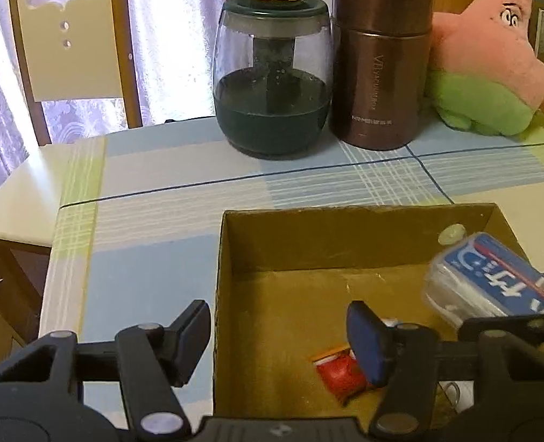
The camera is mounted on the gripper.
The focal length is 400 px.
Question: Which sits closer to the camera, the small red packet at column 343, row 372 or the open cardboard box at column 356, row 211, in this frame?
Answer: the small red packet

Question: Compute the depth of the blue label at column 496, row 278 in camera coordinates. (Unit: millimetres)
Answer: 180 mm

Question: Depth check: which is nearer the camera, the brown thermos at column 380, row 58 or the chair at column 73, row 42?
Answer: the brown thermos

